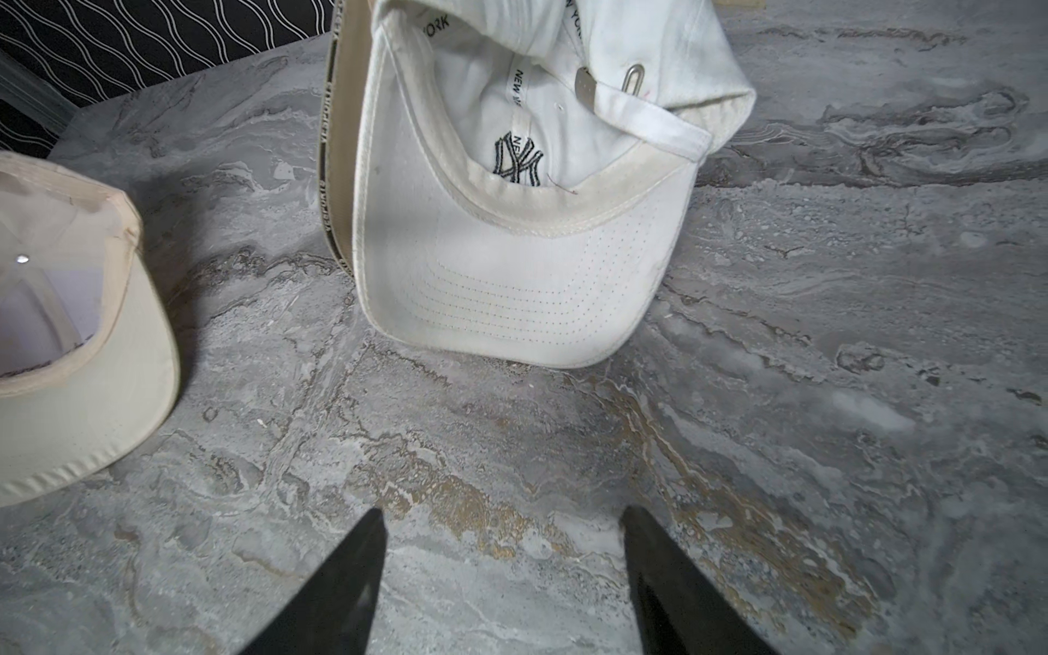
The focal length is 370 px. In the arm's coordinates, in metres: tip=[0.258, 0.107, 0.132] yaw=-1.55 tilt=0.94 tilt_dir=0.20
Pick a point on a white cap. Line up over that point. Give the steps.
White cap: at (543, 119)
Going straight down, the gripper lands at: (562, 521)
Offset right in the picture ≈ 0.008 m, ignoring height (the point only appears left of the landing spot because of the viewpoint)
Offset up in the picture ≈ 0.219 m
Picture right, in the arm's axes = (cos(yaw), sin(yaw)) = (cos(-1.55), sin(-1.55)) = (0.021, -1.000)
Picture up, in the arm's axes = (-sin(yaw), cos(yaw)) = (1.000, 0.021)
Move = offset right × picture right + offset up × picture up = 0.008 × (0.021, -1.000) + 0.219 × (1.000, 0.021) = (0.219, -0.003) m
New position = tip + move = (0.258, 0.107) + (0.219, -0.003) = (0.477, 0.104) m
Distance to move = √(0.219² + (-0.003)²) = 0.219 m
Lined up to begin with (within 0.02 m)? 0.219 ≥ 0.02, so no
